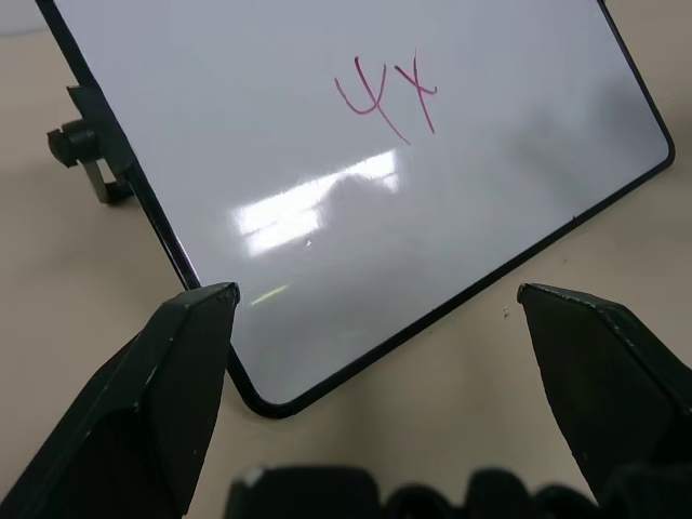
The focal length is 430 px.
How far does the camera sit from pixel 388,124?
0.191 m.
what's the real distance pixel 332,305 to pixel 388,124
0.085 m.
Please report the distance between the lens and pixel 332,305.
0.168 m.
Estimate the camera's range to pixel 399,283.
0.180 m.
